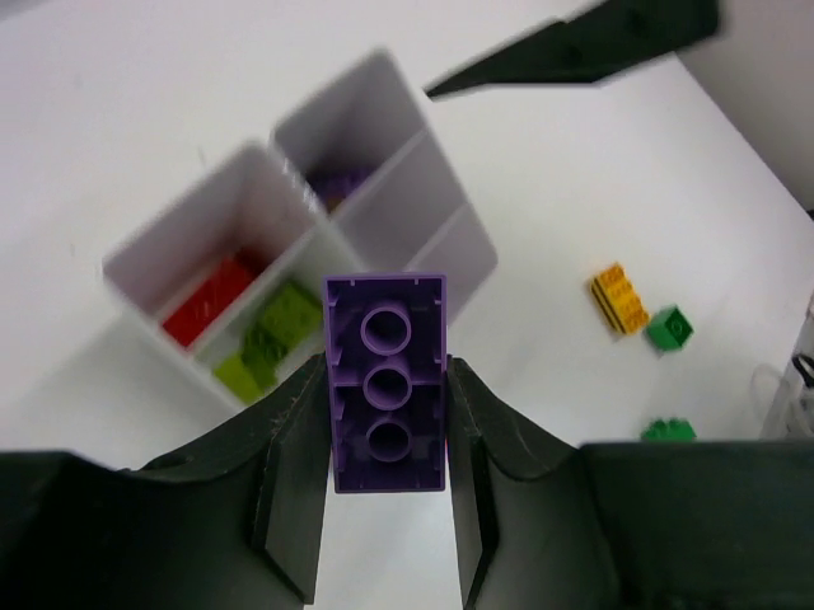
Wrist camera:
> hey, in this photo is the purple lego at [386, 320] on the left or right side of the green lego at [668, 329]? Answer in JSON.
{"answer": "left"}
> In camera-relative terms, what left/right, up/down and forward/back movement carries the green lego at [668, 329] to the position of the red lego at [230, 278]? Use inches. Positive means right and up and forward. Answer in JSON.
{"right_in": -13.9, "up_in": 1.5, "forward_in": -6.7}
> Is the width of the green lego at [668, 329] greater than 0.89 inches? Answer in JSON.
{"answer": true}
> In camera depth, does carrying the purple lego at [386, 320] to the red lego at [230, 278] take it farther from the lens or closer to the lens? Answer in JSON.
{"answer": "farther"}
